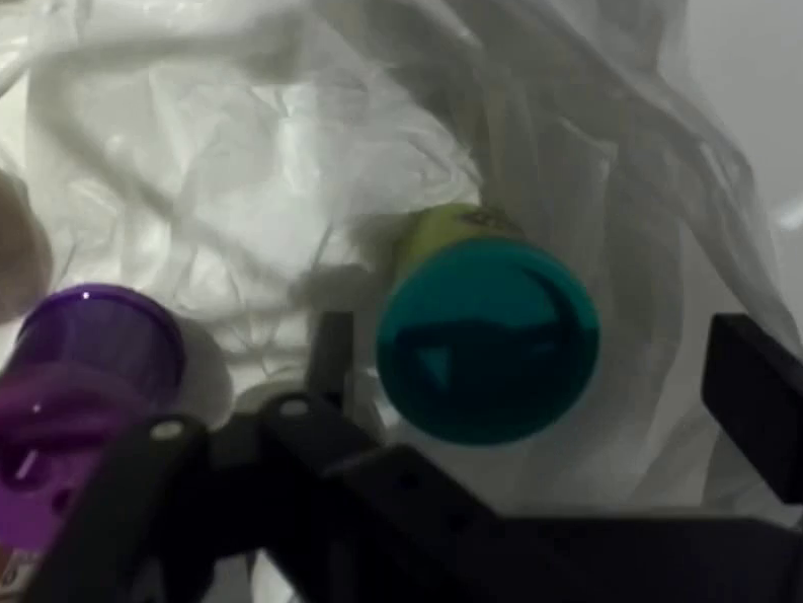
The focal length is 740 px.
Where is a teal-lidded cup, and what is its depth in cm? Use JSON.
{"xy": [488, 340], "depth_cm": 16.7}
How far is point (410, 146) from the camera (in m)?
0.204
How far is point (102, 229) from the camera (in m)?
0.201
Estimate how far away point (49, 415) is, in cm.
16.7
